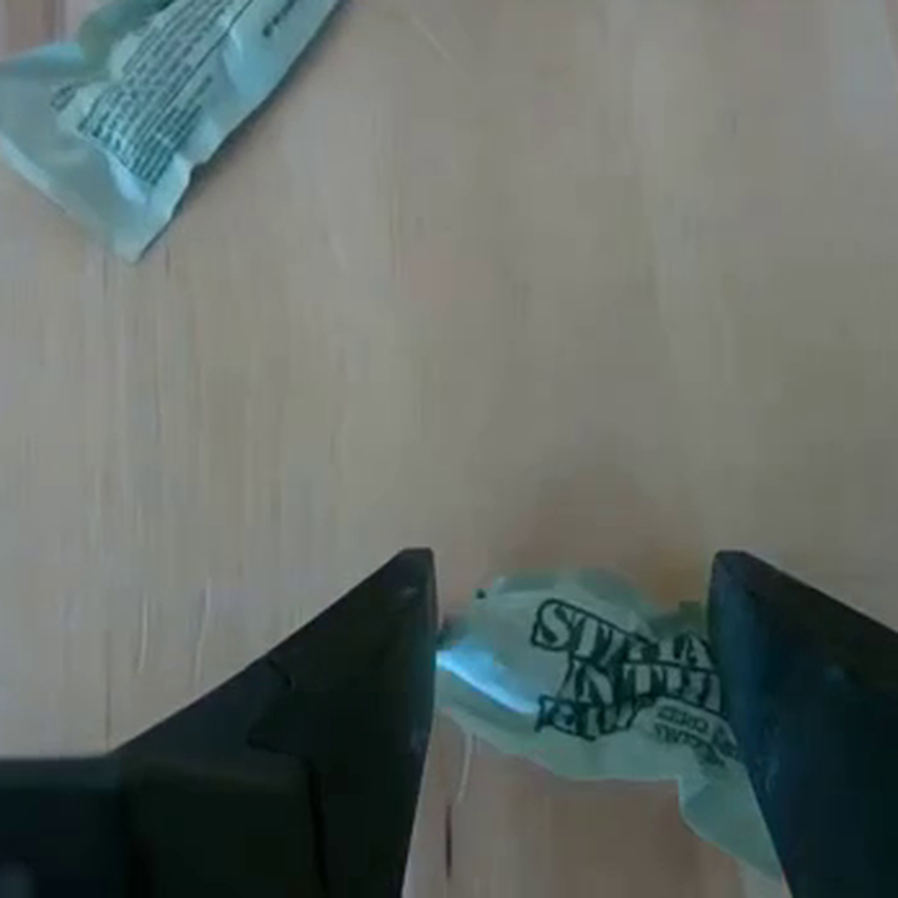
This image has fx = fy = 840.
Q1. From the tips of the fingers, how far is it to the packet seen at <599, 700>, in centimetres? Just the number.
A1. 1.4

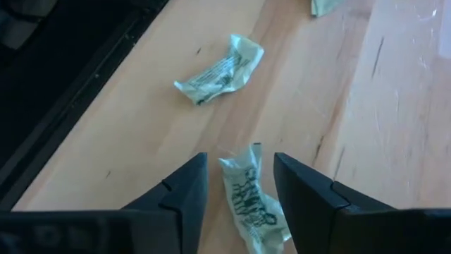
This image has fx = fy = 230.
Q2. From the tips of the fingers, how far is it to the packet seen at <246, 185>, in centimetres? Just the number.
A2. 0.9

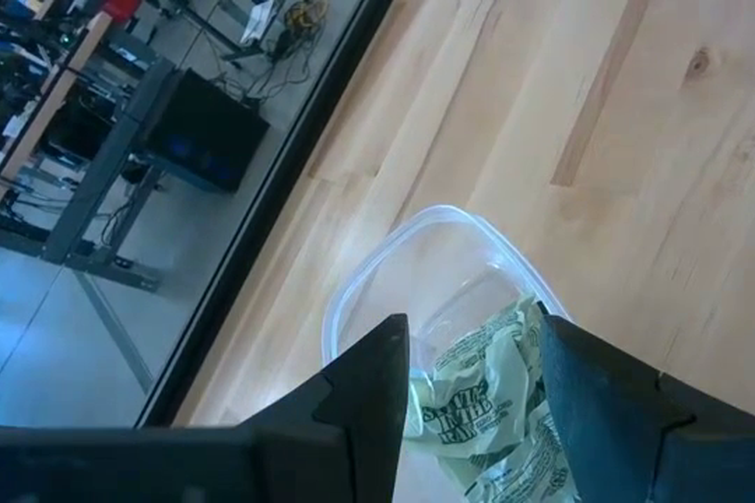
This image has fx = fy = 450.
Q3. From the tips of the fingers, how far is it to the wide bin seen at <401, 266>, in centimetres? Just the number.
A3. 15.2

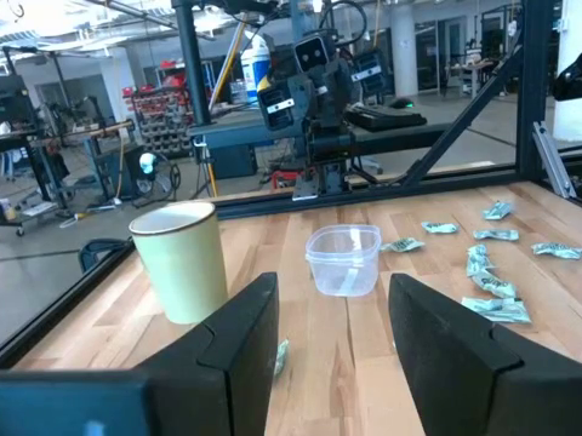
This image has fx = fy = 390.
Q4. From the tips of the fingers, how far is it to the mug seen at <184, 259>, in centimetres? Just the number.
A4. 31.7

